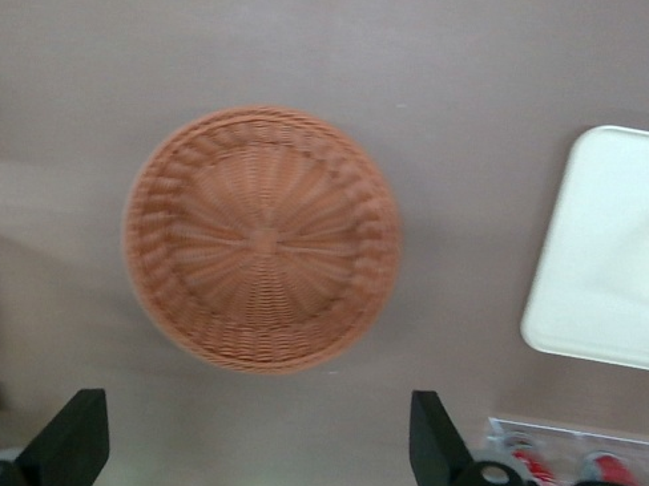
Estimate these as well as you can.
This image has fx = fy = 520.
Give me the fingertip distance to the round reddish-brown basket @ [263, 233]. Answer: 43.5 cm
